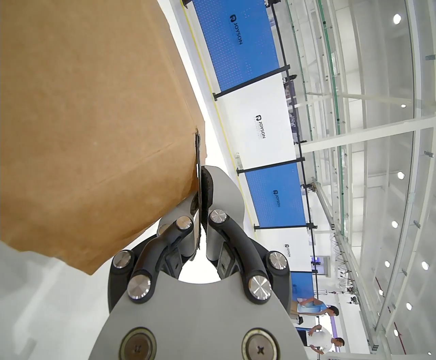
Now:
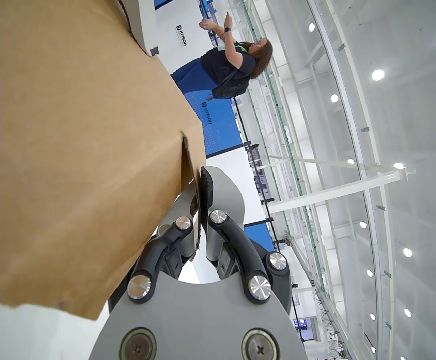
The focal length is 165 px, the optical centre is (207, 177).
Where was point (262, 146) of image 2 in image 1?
[300, 79]
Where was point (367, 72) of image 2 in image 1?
out of view
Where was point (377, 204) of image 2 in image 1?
[425, 150]
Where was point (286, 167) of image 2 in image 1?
[326, 106]
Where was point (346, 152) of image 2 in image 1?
[403, 89]
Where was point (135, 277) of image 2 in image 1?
on the gripper
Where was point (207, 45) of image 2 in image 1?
out of view
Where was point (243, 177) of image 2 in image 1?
[274, 115]
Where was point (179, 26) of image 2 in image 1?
out of view
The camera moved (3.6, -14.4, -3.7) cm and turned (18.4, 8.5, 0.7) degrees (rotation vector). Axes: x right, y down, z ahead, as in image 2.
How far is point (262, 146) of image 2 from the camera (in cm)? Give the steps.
Same point in image 1: (300, 79)
Lens distortion: too large to triangulate
Depth ~ 512.5 cm
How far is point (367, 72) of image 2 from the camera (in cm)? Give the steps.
Same point in image 1: out of view, so can't triangulate
Depth ~ 303.1 cm
